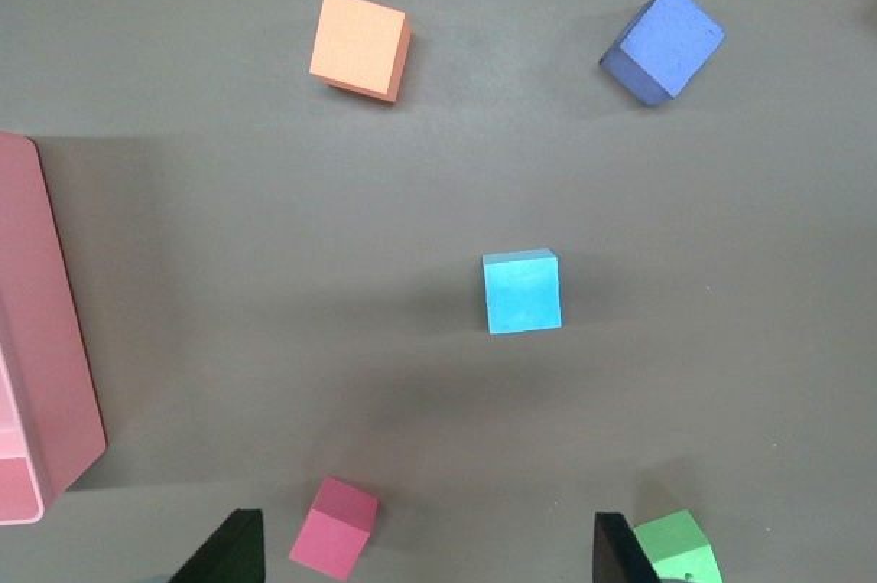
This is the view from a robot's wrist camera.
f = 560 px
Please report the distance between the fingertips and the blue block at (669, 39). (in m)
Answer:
0.404 m
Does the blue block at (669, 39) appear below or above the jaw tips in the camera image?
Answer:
above
